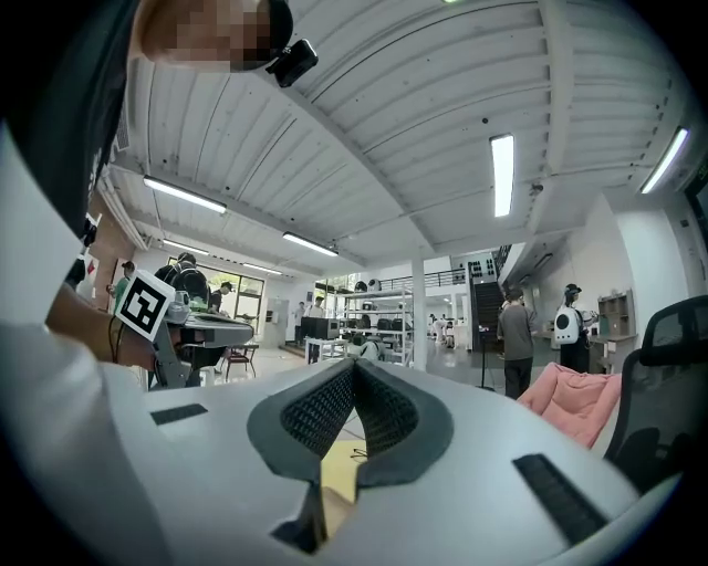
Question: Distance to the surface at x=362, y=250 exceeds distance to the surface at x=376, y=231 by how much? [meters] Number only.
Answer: 0.90

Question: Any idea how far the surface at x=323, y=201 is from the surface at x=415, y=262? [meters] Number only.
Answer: 2.41

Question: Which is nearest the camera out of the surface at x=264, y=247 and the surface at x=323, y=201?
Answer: surface at x=323, y=201

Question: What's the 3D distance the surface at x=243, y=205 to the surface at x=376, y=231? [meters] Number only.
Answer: 2.43

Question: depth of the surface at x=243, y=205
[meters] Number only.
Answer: 2.37

